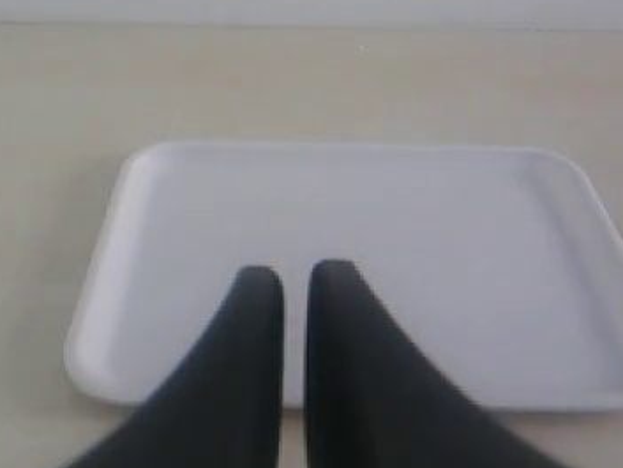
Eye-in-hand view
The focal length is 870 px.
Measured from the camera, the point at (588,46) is 64.3 cm away.
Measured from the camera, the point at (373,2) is 65.0 cm away.
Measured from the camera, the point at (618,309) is 40.4 cm away.
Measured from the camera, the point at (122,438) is 7.5 cm away.
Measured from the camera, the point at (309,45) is 63.7 cm away.
